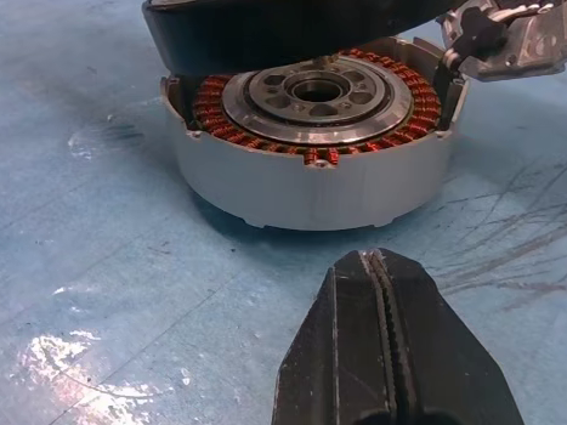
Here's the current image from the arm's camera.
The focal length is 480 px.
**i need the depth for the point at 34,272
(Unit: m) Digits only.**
0.139

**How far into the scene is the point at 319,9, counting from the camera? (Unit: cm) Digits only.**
9.1

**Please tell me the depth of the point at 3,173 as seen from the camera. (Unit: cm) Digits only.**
17.3

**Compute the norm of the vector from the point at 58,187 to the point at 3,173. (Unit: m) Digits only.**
0.024

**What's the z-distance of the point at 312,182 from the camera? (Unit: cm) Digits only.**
12.3

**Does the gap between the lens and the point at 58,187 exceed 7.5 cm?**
yes

